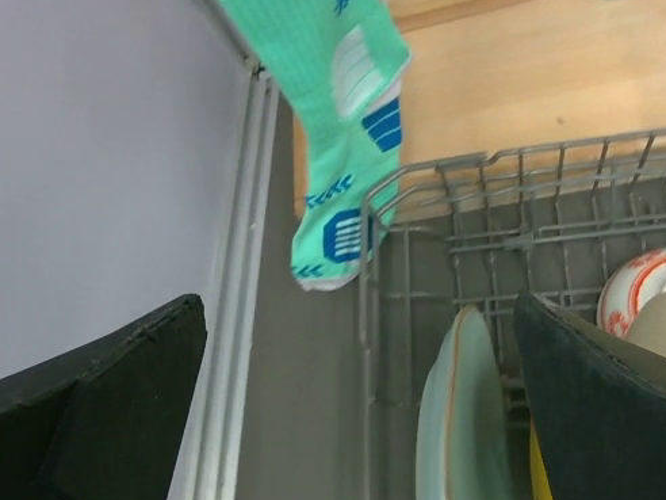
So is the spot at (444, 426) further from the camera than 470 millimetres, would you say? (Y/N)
N
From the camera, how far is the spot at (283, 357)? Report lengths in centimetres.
Approximately 47.7 centimetres.
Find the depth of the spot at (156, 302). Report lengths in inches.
I'd say 19.0 inches.
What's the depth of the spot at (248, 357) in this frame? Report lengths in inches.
Depth: 19.3 inches.
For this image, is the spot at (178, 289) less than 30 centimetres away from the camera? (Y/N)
N
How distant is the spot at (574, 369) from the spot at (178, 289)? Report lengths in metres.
Looks like 0.455 metres.
